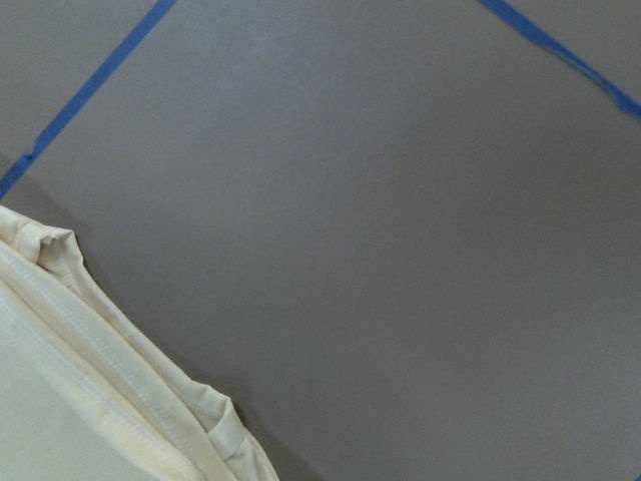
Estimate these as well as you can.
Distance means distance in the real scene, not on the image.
Q1. What's the straight distance from the spot at <255, 55> over to the spot at <446, 153>?
A1. 13.2 centimeters

Q2. How distant is the spot at <438, 60> from the spot at <485, 93>?
A2. 3.4 centimeters

Q3. How much distance lies between the spot at <553, 280> and the spot at <227, 138>, point to point?
A3. 20.6 centimeters

